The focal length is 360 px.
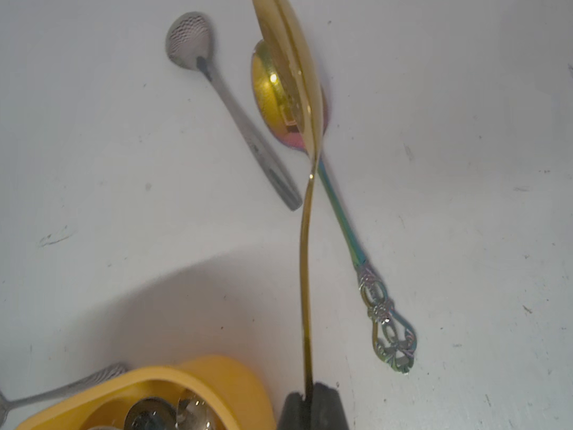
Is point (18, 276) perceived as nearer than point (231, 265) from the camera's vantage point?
No

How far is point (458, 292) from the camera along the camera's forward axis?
0.21m

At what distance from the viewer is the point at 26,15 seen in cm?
32.5

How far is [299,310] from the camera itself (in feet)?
0.77

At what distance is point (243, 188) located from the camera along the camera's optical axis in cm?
25.1

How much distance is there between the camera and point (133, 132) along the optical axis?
0.918 ft

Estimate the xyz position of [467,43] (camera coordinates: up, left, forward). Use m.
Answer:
(0.102, -0.115, 0.221)

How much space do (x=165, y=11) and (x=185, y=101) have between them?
0.252 ft

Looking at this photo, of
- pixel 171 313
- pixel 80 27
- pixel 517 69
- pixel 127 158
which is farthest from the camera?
pixel 80 27

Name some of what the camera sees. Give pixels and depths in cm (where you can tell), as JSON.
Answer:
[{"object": "gold spoon", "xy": [304, 227]}, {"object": "iridescent spoon", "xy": [345, 232], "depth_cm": 22.8}, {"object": "plain silver spoon", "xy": [233, 117], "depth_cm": 25.3}]

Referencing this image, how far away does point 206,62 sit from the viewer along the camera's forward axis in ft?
0.86

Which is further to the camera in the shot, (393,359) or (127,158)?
(127,158)

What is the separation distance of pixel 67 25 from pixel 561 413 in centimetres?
44.4

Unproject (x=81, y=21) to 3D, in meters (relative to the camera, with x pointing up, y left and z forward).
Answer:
(0.158, 0.178, 0.306)

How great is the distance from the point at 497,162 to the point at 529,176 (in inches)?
0.72

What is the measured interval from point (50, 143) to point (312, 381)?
0.28m

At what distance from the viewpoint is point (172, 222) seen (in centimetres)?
26.3

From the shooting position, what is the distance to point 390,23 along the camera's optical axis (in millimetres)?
234
